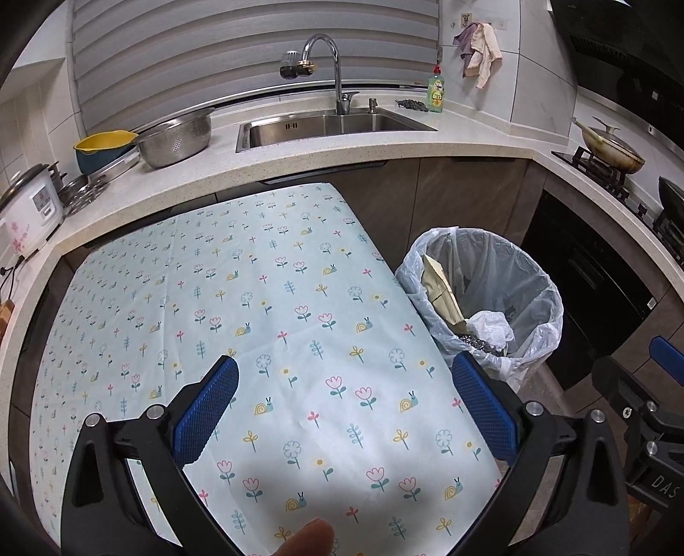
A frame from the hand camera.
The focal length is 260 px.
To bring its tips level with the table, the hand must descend 12.4 cm.
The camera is 24.1 cm above the table.
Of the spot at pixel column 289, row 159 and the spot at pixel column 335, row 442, the spot at pixel column 289, row 159 is higher.
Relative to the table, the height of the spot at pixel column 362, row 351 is 0.0 cm.
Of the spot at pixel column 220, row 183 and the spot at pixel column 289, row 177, the spot at pixel column 220, row 183 is higher.
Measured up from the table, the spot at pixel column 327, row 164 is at 3.1 cm.
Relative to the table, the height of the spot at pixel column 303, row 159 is 5.3 cm.
